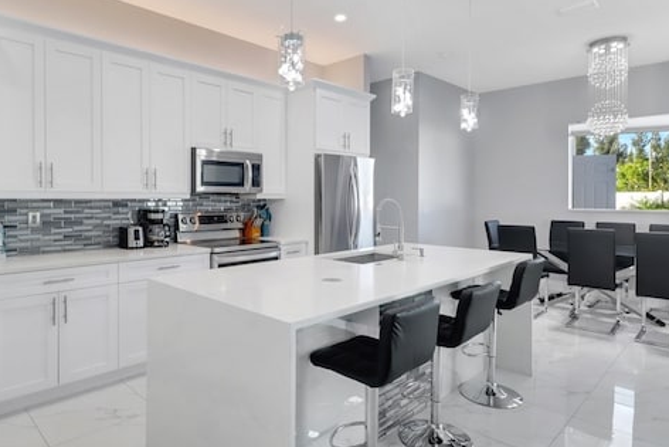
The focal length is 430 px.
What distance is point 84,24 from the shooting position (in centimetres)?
339

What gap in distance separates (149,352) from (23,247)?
173cm

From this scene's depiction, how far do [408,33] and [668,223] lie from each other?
4149mm

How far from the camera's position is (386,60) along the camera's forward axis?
541 centimetres

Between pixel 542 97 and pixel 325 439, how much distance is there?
623 centimetres

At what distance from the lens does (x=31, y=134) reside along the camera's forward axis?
276cm

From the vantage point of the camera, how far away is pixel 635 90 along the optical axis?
5.97 metres

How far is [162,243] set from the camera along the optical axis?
11.9ft

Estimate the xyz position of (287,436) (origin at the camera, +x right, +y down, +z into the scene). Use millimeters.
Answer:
(-174, 749, 1517)

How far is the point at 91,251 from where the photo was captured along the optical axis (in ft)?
10.6

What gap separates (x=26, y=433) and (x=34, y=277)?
900 mm

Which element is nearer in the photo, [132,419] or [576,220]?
[132,419]

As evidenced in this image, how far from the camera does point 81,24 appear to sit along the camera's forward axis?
337 cm

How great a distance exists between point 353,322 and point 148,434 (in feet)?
3.96

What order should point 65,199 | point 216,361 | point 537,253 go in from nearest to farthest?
point 216,361 → point 65,199 → point 537,253

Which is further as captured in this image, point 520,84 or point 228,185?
point 520,84

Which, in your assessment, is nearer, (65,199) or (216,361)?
(216,361)

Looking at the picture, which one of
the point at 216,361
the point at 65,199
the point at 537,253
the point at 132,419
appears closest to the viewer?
the point at 216,361

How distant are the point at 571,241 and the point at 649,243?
25.3 inches

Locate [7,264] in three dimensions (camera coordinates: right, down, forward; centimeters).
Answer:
(-209, 26, 254)

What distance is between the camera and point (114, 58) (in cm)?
317

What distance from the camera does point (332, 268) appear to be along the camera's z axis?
255 centimetres

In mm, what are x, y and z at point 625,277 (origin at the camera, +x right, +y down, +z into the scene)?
(3324, 619, 5393)
